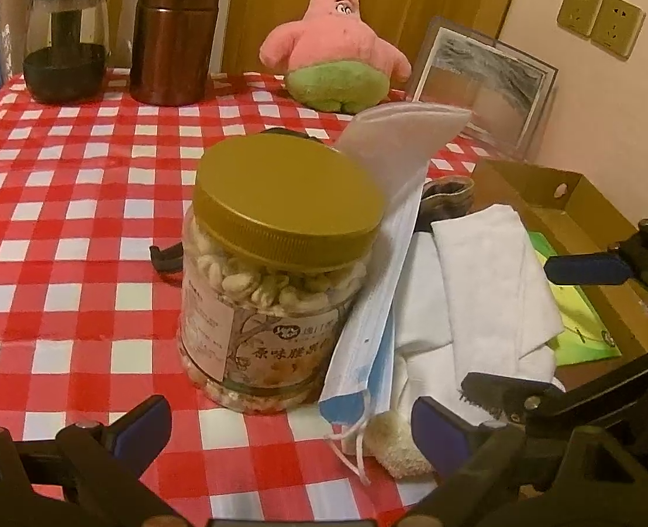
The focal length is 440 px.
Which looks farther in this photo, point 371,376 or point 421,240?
point 421,240

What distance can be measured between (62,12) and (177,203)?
33.9 centimetres

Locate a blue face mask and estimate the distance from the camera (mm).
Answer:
(381,300), 216 mm

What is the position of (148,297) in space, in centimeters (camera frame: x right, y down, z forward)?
(-12.7, 2.4, 29.8)

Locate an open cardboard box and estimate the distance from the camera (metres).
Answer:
(574, 218), 0.560 metres

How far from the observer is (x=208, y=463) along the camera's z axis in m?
0.221

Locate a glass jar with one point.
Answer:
[68, 43]

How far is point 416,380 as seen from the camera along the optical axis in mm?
222

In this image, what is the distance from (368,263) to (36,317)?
23.0 cm

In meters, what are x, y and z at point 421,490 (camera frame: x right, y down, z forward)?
(0.062, 0.135, 0.234)

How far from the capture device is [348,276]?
0.211m

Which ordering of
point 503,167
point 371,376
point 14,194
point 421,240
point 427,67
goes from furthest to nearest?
1. point 427,67
2. point 503,167
3. point 14,194
4. point 421,240
5. point 371,376

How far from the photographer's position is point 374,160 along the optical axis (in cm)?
24.7

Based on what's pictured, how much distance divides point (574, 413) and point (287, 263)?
0.134 m

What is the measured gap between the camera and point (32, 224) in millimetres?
322

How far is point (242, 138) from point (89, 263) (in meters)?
0.176

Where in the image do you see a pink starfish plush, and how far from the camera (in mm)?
[340,60], 559 mm

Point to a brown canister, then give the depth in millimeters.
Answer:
(176, 37), 489 millimeters

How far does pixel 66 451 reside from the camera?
7.1 cm

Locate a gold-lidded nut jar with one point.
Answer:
(275, 271)

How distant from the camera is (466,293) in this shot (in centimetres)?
22.2

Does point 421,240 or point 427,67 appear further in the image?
point 427,67

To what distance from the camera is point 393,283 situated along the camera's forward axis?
0.219m
